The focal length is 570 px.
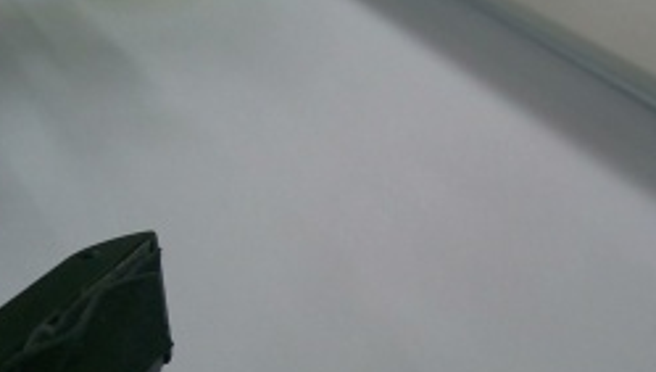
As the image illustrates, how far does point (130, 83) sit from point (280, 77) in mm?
74

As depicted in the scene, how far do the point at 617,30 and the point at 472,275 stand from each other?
0.141 m

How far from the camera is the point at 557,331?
172 millimetres

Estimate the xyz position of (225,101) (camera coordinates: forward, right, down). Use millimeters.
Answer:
(275, -47, -39)

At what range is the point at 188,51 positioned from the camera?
30.6cm

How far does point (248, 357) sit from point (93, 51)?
0.203 metres

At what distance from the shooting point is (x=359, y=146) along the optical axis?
0.241 meters

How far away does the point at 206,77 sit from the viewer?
0.289 meters

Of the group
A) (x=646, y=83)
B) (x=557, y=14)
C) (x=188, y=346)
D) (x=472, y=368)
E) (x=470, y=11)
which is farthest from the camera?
(x=470, y=11)

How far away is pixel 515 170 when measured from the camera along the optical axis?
220mm

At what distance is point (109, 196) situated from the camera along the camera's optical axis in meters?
0.240

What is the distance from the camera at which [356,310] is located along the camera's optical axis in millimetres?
189

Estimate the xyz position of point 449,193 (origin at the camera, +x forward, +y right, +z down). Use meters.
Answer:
(0.217, 0.047, 0.003)

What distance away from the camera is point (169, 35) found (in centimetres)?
31.7

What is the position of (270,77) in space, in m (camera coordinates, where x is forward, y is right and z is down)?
(0.282, -0.027, -0.051)

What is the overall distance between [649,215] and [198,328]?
16.4cm

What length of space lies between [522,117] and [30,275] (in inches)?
7.96

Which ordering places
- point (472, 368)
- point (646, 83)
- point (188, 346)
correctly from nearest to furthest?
point (472, 368)
point (188, 346)
point (646, 83)

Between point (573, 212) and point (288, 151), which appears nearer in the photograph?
point (573, 212)

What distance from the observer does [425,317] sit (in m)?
0.183

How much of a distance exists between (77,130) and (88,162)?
0.075 ft

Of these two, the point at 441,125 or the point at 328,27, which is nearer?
the point at 441,125

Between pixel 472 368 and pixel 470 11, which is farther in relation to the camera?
pixel 470 11
